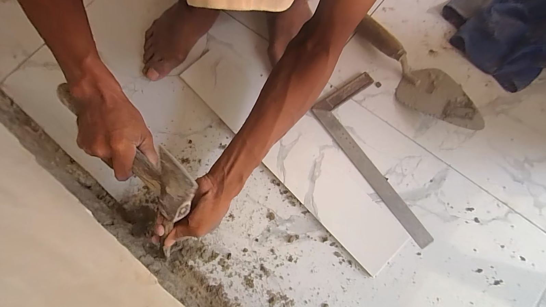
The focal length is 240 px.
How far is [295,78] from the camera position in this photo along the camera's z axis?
1.064ft

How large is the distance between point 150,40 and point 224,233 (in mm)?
409

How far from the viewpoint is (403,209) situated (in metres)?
0.41

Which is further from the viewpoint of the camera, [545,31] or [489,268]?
[545,31]

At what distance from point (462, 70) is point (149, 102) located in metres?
0.61

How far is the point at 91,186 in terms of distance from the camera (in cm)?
44.3

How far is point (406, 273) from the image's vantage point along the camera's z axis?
393 millimetres

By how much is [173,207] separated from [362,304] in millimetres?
326

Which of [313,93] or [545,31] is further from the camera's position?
[545,31]

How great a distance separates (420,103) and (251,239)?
1.258 feet

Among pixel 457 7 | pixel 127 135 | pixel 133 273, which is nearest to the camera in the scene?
pixel 133 273

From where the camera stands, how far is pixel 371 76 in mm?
479

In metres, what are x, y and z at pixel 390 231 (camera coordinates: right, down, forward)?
(0.193, 0.129, 0.403)

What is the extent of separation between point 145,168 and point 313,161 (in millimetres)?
264

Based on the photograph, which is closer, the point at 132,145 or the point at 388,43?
the point at 132,145

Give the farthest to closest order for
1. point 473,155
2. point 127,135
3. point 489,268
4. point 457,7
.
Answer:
point 457,7, point 473,155, point 489,268, point 127,135

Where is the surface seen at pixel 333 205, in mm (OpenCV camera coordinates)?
(103, 89, 416)

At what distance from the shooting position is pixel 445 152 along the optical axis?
433mm

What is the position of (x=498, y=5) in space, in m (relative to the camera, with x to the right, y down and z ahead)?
(0.429, -0.282, 0.466)

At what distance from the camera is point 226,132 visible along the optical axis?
46.1 centimetres

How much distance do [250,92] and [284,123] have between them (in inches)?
6.03

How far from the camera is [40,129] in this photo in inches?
18.83

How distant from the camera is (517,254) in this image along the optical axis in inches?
15.37
